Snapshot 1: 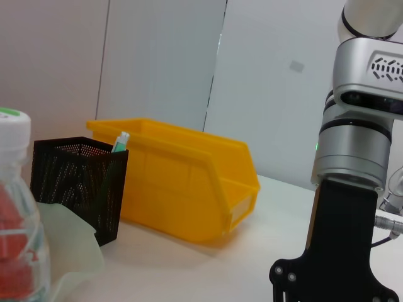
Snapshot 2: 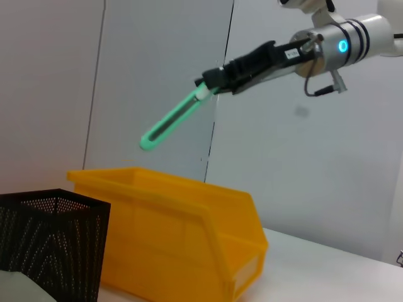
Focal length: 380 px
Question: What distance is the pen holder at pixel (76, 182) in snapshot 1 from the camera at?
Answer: ~15.3 inches

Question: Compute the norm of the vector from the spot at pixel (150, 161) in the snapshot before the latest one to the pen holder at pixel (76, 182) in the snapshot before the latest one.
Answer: ~4.5 inches

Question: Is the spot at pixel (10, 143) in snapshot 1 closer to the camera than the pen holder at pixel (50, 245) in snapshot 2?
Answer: yes

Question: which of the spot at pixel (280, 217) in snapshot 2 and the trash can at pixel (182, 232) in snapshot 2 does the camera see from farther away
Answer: the spot at pixel (280, 217) in snapshot 2

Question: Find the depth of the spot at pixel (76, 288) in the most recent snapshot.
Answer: ~13.8 inches

